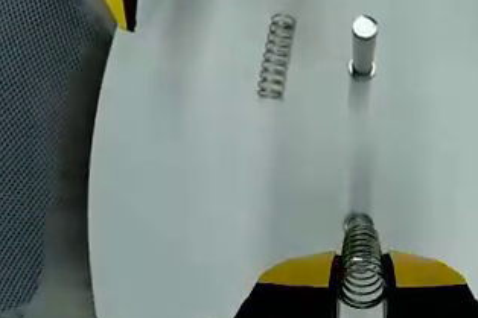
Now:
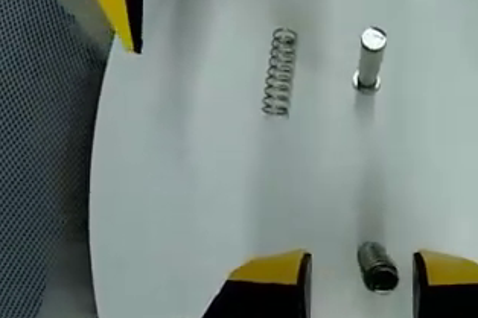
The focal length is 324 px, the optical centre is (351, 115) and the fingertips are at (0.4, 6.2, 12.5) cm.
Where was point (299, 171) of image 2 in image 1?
[291, 156]
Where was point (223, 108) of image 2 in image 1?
[219, 91]
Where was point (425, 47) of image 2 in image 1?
[421, 37]
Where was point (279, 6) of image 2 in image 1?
out of view
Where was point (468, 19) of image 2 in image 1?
[468, 9]
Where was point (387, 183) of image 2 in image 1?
[379, 172]
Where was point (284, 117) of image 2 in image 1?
[279, 100]
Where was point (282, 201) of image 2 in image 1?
[275, 186]
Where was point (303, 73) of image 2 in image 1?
[299, 58]
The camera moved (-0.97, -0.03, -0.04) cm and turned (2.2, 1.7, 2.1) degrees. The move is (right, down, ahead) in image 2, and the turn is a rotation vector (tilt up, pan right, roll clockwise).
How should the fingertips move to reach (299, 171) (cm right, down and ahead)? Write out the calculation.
Match in image 1: (291, 156)
Lens distortion: small
Corrected for the turn = (291, 156) rotated by (-2.2, -1.7, -2.1) degrees = (282, 171)
Shift in x = 282 - 299 = -17 px
Pixels from centre = 282 - 351 = -69 px
Depth = (focal length · move right - pixels from centre · move ahead) / shift = (324 · (-0.97) - (-69) · (-0.04)) / (-17) = (-314.28 - 2.76) / (-17) = -317.04 / (-17) = 18.6 cm
Right of the camera = (x - centre x) · depth / focal length = (299 - 351) · 18.6 / 324 = -3.0 cm
Down from the camera = (y - centre y) · depth / focal length = (171 - 115) · 18.6 / 324 = 3.2 cm
Offset = (right, down, depth) - fingertips = (-3.0, 3.2, 18.6) - (0.4, 6.2, 12.5) = (-3.4, -3.0, 6.1) cm
Is that point where the fingertips would close? no
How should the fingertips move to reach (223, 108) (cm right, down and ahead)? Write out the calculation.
Match in image 1: (219, 91)
Lens distortion: small
Corrected for the turn = (219, 91) rotated by (-2.2, -1.7, -2.1) degrees = (207, 108)
Shift in x = 207 - 223 = -16 px
Pixels from centre = 207 - 351 = -144 px
Depth = (focal length · move right - pixels from centre · move ahead) / shift = (324 · (-0.97) - (-144) · (-0.04)) / (-16) = (-314.28 - 5.76) / (-16) = -320.04 / (-16) = 20.0 cm
Right of the camera ≈ -8.4 cm
Down from the camera ≈ -0.5 cm
Offset = (right, down, depth) - fingertips = (-8.4, -0.5, 20.0) - (0.4, 6.2, 12.5) = (-8.8, -6.7, 7.5) cm
Is that point where the fingertips would close? no
